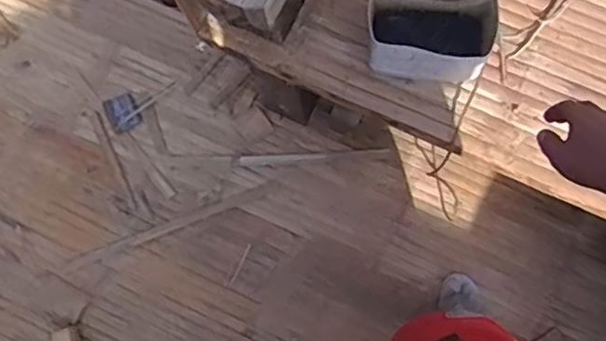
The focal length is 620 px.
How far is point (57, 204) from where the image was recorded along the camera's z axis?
149.8 centimetres

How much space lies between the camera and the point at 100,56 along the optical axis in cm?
156.7

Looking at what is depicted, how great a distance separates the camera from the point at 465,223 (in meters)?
1.408

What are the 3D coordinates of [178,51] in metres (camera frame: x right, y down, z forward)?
(-0.315, -0.302, 1.577)

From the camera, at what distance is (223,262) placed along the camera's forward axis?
4.709 ft

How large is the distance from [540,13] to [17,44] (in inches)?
49.62

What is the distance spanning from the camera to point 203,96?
5.050 ft

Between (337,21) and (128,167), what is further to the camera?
(128,167)

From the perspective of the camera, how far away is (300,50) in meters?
1.049

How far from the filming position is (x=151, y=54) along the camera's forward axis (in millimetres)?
1581

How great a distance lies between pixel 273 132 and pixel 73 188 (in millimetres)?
496

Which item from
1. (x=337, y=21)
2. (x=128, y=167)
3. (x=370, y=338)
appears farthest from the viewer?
(x=128, y=167)

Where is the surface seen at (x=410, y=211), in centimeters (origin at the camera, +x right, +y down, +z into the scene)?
(24.9, 9.6, 143.1)

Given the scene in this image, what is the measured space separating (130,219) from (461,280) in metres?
0.778

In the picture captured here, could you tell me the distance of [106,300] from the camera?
1430 mm

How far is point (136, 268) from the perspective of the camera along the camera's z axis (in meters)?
1.450

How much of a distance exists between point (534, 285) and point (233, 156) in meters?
0.757

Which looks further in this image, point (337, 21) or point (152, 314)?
point (152, 314)

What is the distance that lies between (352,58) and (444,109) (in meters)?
0.176

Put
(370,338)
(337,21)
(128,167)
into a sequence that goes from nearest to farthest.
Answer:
(337,21), (370,338), (128,167)

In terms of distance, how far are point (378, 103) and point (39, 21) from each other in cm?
102.1

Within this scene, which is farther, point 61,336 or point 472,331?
point 61,336

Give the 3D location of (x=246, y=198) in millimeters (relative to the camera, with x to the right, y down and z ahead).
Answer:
(-132, 67, 1473)
